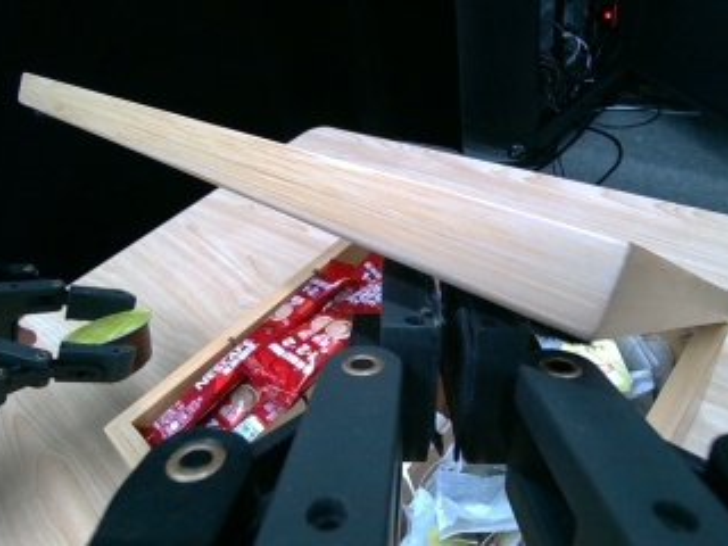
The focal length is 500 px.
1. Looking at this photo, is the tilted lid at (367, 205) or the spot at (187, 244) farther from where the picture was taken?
spot at (187, 244)
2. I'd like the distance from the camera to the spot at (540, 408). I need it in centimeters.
6.7
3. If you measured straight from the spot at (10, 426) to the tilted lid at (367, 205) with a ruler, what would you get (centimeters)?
43.5
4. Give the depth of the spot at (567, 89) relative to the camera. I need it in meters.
1.642
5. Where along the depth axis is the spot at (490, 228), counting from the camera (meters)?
0.072
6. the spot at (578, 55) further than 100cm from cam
Yes
